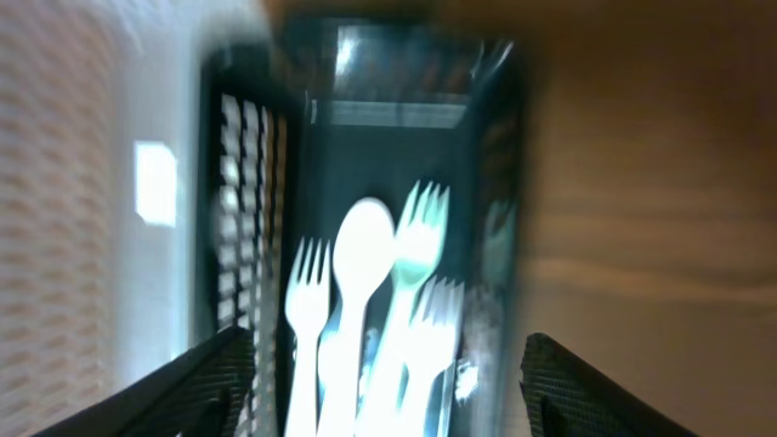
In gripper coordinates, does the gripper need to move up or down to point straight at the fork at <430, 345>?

down

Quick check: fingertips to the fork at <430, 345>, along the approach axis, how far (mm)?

100mm

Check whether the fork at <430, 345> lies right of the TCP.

yes

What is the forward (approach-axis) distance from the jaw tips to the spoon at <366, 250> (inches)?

4.7in

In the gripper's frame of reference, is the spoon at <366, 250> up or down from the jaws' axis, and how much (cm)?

3.7cm down

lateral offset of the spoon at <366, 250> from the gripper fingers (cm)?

1.1cm to the left

